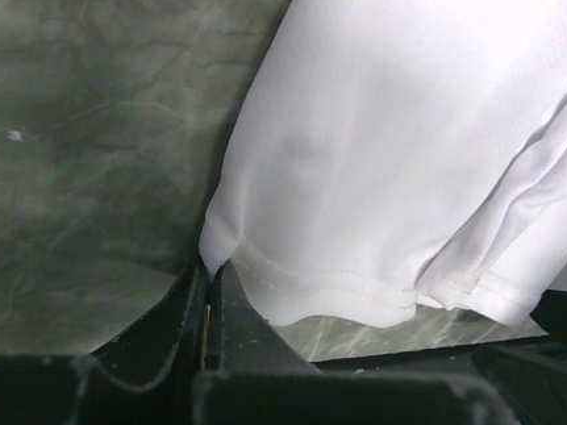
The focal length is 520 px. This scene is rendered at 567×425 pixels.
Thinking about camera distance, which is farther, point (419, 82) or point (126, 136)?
point (419, 82)

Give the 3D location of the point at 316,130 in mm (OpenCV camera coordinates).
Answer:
(8, -21, 134)

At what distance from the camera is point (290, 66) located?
12.0cm

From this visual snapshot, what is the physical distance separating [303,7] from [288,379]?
9.9cm

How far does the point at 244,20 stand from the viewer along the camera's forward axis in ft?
0.367

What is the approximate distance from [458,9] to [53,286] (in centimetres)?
12.8

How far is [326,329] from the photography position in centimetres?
21.0

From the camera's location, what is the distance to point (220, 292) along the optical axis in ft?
0.373

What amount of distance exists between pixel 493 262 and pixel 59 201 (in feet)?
0.551

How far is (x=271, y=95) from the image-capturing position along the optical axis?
12.3 cm

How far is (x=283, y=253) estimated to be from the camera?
0.154 m

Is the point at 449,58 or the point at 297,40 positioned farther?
the point at 449,58

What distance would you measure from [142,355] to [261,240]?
0.074 metres

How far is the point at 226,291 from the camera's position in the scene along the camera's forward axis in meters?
0.113

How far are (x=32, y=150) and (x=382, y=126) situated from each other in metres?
0.093

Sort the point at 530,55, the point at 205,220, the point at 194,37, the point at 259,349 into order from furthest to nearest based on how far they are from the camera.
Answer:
1. the point at 530,55
2. the point at 205,220
3. the point at 194,37
4. the point at 259,349

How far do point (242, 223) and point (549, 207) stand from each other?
14.5cm

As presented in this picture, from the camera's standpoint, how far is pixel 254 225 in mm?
145

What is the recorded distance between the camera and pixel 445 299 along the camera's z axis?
0.692ft

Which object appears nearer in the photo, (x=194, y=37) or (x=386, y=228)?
(x=194, y=37)

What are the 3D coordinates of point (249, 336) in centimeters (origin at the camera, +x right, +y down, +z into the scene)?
(-0.6, 2.1, 8.9)

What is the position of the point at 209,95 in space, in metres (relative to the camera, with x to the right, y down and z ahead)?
(-0.017, -0.027, 0.118)

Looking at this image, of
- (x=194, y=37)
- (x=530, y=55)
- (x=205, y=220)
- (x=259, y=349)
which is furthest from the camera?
(x=530, y=55)
